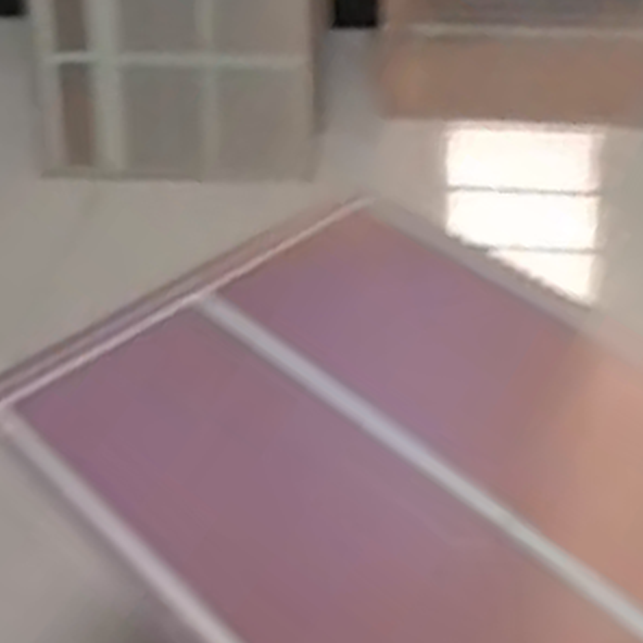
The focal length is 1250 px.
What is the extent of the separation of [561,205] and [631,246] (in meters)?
0.10

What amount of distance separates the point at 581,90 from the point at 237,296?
1.680 ft

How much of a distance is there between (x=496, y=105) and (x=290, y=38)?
1.057 feet

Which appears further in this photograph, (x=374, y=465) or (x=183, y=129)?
(x=183, y=129)

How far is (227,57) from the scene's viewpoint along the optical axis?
1402 mm

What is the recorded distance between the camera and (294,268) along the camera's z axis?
4.745 feet

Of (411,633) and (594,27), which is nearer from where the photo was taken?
(411,633)

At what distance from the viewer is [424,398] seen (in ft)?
5.10

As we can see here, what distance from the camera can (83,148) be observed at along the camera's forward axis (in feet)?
4.87

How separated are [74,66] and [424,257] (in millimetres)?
470

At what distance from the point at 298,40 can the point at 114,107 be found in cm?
23.3

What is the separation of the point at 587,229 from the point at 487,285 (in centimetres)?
15.6

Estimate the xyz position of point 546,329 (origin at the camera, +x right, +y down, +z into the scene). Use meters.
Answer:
(0.280, 0.008, 1.573)

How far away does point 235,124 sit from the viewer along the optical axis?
144.6 centimetres

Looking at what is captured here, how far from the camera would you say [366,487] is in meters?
0.85

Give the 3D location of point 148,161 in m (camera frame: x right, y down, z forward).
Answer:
(-0.204, -0.189, 1.474)

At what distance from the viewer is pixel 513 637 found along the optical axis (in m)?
0.89

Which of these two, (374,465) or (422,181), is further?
(422,181)

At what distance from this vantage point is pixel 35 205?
144.5cm

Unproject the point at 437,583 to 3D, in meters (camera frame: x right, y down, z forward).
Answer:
(0.078, 0.173, 0.873)

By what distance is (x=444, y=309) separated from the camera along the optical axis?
5.047 feet
